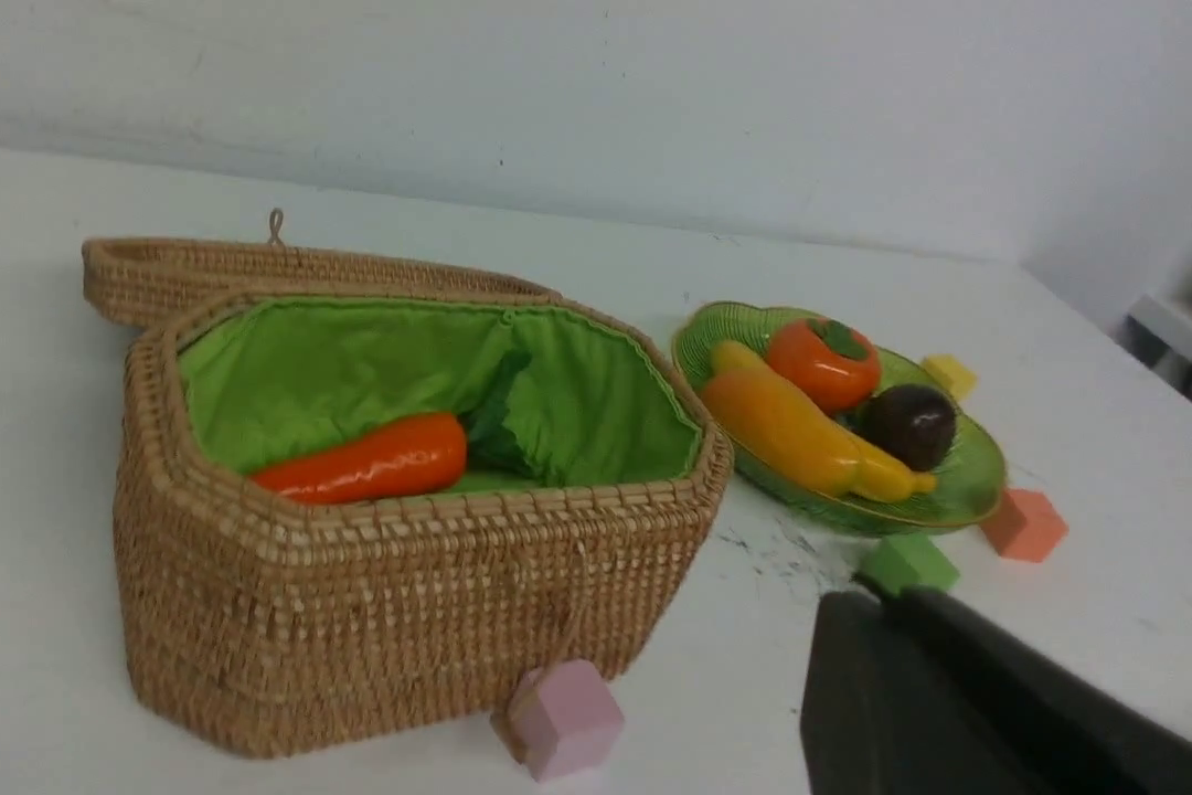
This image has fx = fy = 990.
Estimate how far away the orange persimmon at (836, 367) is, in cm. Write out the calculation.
Actual size: about 7.9 cm
Endpoints: (786, 325), (870, 395)
Size in pixels = sqrt((870 - 786)^2 + (395 - 325)^2) = 109 px
Distance = focal length * actual size / size in pixels = 990 * 7.9 / 109 = 71.8 cm
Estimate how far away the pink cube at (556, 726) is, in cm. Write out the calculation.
Actual size: about 4.5 cm
Endpoints: (523, 744), (611, 697)
Size in pixels = sqrt((611 - 523)^2 + (744 - 697)^2) = 100 px
Distance = focal length * actual size / size in pixels = 990 * 4.5 / 100 = 44.5 cm
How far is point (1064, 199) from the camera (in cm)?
113.0
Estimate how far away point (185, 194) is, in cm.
79.3
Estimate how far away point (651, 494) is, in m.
0.43
